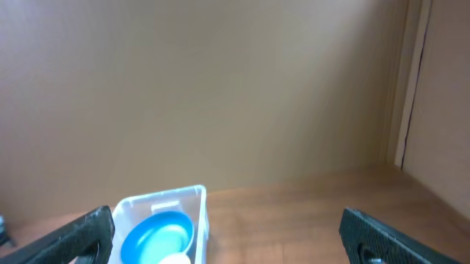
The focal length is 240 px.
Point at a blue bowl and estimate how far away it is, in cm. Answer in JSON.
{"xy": [160, 237], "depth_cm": 68.4}
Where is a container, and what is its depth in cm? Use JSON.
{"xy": [183, 199], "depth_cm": 72.8}
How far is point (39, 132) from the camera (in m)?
0.798
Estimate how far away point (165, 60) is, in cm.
71.0
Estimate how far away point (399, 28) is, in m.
0.689
